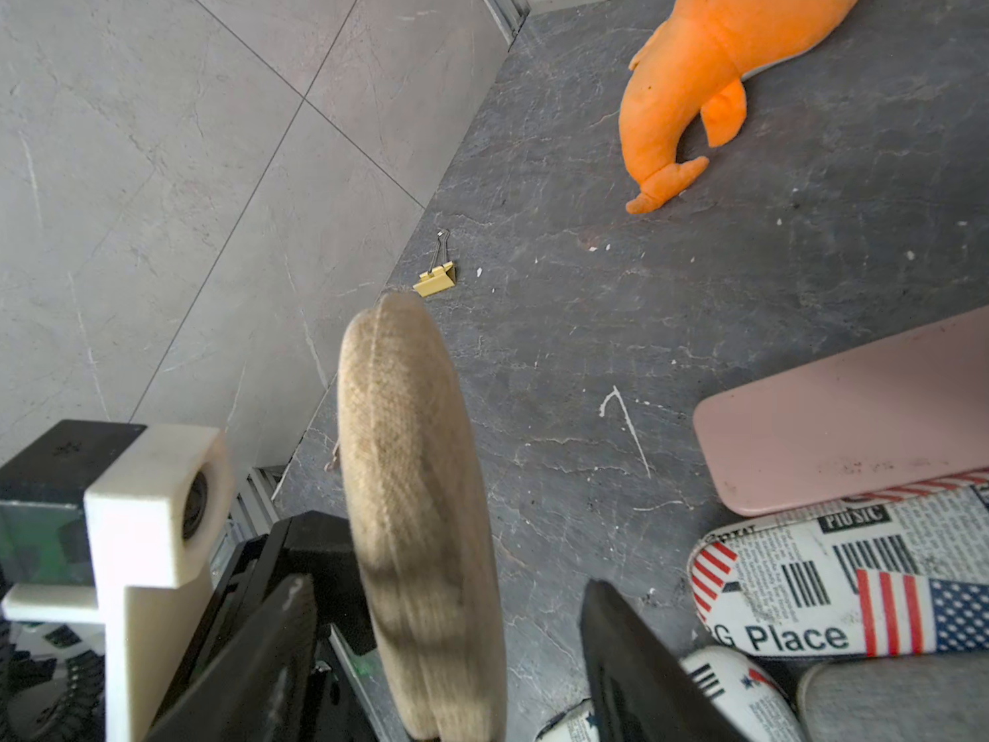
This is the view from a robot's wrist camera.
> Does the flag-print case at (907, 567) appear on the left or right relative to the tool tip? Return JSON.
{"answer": "right"}
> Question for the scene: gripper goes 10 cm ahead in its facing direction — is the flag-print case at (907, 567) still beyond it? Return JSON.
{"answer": false}
